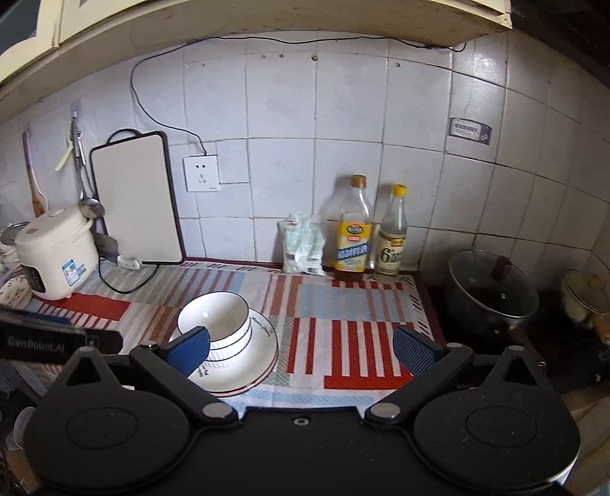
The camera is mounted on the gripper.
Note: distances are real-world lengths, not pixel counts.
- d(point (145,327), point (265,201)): 15.9 inches
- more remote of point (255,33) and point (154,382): point (255,33)
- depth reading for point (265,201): 26.2 inches
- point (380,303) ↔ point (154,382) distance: 23.8 inches
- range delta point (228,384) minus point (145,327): -5.4 inches
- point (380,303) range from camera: 24.6 inches
